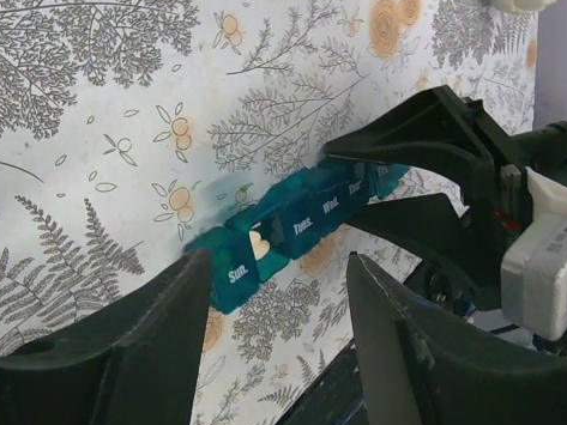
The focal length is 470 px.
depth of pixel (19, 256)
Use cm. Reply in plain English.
Approximately 18.9cm.
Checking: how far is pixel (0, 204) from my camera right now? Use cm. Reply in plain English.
Approximately 18.0cm.
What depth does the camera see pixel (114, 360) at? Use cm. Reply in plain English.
The depth is 6.9cm.
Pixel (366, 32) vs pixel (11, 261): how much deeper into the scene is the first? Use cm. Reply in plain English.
The gap is 14.5cm.
